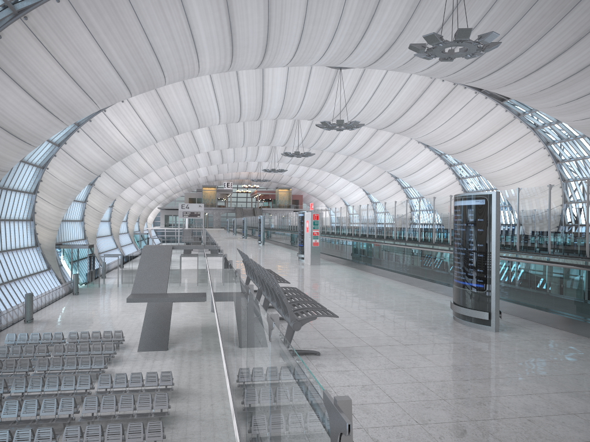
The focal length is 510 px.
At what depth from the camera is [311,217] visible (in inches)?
686

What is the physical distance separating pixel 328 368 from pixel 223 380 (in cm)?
1679

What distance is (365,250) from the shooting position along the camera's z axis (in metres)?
15.7

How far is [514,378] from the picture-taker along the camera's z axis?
477 centimetres

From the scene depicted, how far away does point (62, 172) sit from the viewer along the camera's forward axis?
4265 centimetres

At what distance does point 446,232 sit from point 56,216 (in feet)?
132

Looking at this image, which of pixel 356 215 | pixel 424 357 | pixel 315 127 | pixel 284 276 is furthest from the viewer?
pixel 315 127

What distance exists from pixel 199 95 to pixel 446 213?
32969 mm

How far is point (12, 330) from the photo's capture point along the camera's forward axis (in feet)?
98.1

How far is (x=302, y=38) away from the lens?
94.5 ft

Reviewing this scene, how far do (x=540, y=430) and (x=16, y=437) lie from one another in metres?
14.0

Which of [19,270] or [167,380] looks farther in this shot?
[19,270]

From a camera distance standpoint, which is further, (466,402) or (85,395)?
(85,395)

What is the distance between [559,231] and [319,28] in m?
21.7

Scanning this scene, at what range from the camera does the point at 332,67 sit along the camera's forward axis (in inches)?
1650

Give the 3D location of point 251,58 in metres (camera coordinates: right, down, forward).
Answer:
(-2.60, -9.68, 30.49)

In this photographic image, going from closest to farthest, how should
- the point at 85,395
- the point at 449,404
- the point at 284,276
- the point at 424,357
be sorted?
the point at 449,404 → the point at 424,357 → the point at 284,276 → the point at 85,395

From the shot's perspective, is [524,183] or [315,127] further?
[315,127]

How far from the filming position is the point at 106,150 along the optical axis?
43.9 m

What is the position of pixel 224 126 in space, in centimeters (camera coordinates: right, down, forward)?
(-835, -1124, 6097)

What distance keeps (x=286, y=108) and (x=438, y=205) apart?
3505cm

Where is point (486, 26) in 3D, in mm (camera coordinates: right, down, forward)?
(10647, -10840, 28482)

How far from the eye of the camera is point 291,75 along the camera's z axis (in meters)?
42.6
